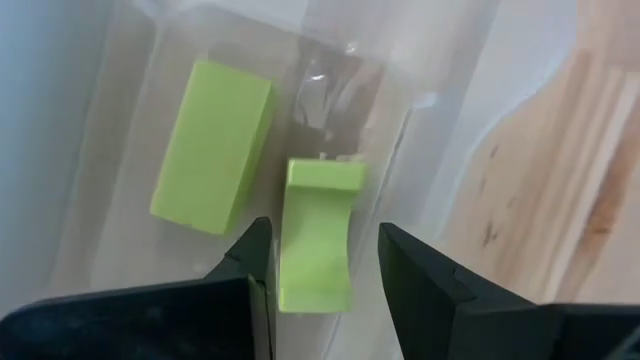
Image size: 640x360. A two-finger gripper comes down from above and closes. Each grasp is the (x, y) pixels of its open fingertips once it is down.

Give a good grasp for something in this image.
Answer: [[186, 239], [262, 48]]

